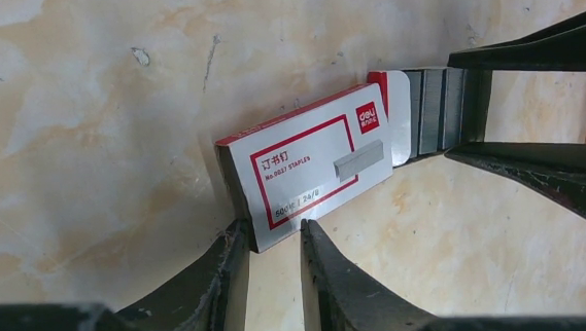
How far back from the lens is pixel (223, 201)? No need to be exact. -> Its depth is about 15 centimetres.
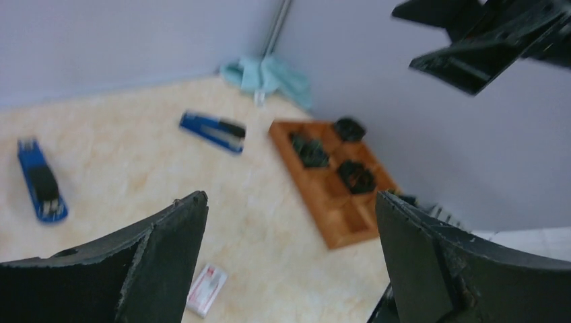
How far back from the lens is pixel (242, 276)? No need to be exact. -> Its depth is about 48 centimetres.
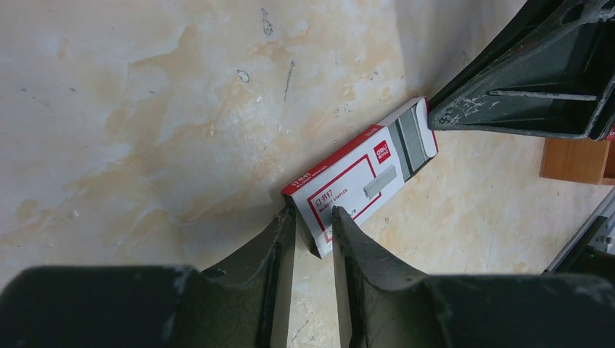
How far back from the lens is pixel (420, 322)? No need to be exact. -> Its depth is about 4 centimetres.
